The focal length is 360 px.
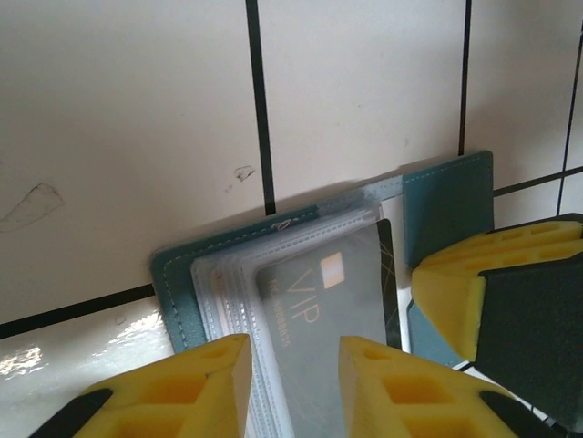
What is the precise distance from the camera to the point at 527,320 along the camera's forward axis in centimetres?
11.4

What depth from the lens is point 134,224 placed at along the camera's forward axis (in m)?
0.101

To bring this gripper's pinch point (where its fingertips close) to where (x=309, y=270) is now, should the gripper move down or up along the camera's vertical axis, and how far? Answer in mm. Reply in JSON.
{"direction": "up", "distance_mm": 18}

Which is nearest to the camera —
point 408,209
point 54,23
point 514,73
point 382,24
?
point 54,23

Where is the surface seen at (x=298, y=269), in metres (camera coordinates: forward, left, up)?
(0.118, -0.003, -0.016)

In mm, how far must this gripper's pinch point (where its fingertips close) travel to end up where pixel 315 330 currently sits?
32

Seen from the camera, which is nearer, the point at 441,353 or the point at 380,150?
the point at 380,150

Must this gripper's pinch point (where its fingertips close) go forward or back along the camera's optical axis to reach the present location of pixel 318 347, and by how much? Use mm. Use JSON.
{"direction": "forward", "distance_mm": 33}

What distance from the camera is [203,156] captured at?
107mm

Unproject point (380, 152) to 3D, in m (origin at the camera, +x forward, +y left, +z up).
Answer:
(0.141, -0.035, 0.027)

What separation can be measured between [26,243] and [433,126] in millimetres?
149

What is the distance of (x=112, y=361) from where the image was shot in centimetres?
10.5

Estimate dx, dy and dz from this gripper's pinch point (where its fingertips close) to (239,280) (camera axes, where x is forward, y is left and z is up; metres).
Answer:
(0.015, 0.017, 0.016)

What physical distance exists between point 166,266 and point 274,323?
3.9cm

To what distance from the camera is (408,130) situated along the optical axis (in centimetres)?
14.6

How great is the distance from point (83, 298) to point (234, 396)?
54mm

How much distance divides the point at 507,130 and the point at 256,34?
14.1cm

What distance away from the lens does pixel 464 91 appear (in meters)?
0.158

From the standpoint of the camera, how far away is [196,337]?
110 millimetres

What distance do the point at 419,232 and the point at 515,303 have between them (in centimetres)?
4.9

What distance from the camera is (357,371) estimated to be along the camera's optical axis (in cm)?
7.0

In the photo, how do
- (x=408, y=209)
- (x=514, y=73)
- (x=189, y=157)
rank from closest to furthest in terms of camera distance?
(x=189, y=157) → (x=408, y=209) → (x=514, y=73)

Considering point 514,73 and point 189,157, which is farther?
point 514,73

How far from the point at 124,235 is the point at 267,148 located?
5.0 centimetres

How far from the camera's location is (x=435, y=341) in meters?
0.181

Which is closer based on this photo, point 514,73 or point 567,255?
point 567,255

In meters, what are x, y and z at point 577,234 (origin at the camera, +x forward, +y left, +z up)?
(0.131, -0.106, -0.005)
